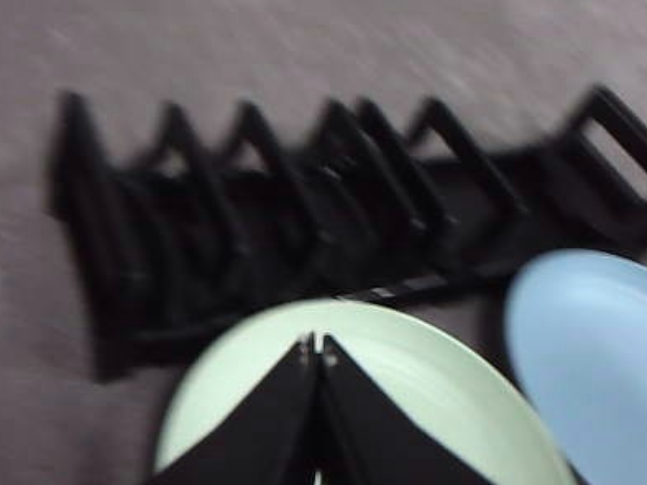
- With respect to the gripper, is the green plate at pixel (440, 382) located on the left or on the right?
- Right
- how far ahead of the gripper tips is the green plate along its axis
- 241mm
